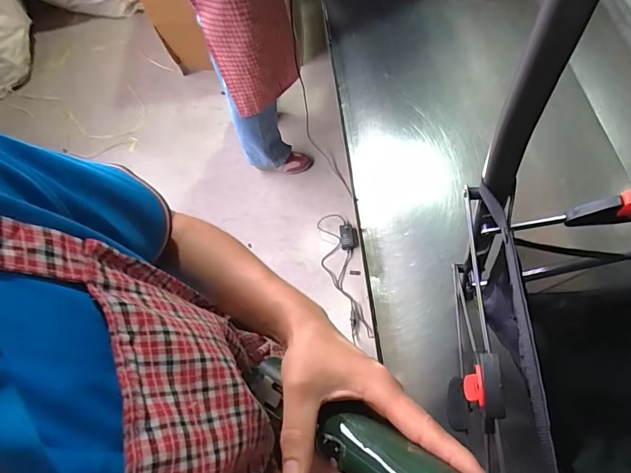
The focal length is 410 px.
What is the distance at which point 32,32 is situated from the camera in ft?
6.094

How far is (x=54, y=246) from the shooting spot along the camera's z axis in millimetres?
232

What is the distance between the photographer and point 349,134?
0.874 metres

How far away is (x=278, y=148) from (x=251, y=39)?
54.5 centimetres

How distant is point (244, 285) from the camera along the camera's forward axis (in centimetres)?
36.4

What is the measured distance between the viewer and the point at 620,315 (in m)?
0.482

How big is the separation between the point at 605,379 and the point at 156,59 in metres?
1.984

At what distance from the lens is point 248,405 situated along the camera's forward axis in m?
0.277

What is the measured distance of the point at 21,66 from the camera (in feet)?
5.788

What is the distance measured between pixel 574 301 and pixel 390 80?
0.649 meters

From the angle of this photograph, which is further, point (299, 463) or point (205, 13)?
point (205, 13)

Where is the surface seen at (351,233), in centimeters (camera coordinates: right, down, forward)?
(14.1, -1.1, 155.6)

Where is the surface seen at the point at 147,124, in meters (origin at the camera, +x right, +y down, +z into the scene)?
(-0.730, -0.494, 1.882)

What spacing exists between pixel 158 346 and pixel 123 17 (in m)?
2.078

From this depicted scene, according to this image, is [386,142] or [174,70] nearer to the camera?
[386,142]

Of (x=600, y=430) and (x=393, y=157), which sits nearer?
(x=600, y=430)

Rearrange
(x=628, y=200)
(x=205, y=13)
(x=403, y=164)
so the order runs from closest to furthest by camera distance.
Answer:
(x=628, y=200)
(x=403, y=164)
(x=205, y=13)

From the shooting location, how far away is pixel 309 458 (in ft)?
0.820

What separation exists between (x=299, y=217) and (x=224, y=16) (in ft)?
2.460

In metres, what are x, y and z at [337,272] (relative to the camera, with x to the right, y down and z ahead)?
(0.086, 0.131, 1.525)

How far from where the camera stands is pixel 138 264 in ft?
0.947

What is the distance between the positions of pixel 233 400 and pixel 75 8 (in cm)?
217.2

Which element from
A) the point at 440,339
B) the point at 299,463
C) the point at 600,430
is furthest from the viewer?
the point at 440,339
